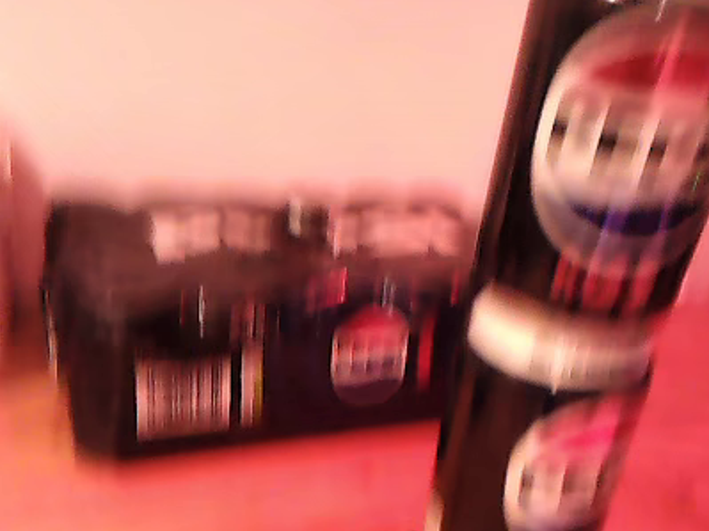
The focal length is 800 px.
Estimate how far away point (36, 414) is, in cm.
57.9
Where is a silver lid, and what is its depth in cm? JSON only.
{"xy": [558, 352], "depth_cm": 24.0}
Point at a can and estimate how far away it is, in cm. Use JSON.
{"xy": [551, 393], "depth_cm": 24.6}
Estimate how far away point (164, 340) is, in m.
0.494
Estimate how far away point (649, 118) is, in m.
0.203
